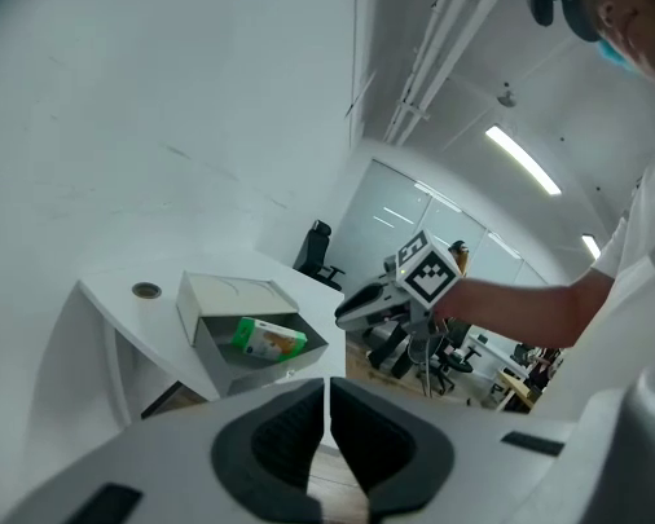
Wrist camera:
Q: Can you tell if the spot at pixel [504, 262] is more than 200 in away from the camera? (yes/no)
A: No.
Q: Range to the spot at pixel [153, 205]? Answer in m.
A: 0.362
